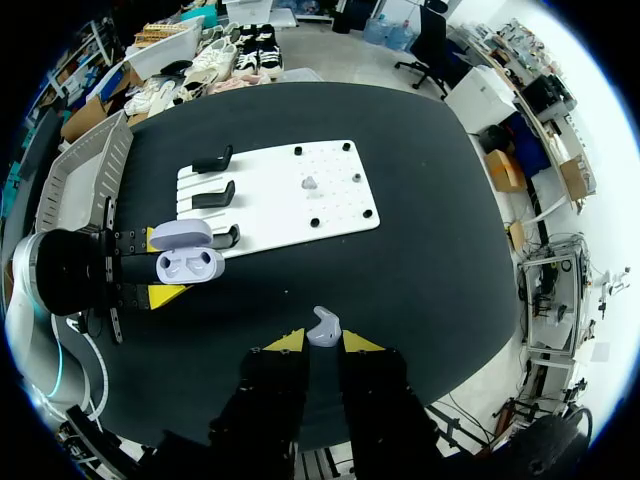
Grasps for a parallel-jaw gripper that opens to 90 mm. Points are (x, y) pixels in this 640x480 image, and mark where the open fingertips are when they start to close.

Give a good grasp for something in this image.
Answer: [[302, 180], [317, 198]]

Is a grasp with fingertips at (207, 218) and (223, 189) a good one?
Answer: Yes

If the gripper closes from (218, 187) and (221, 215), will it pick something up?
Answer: Yes

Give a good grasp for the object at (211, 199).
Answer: [[215, 189], [218, 215]]

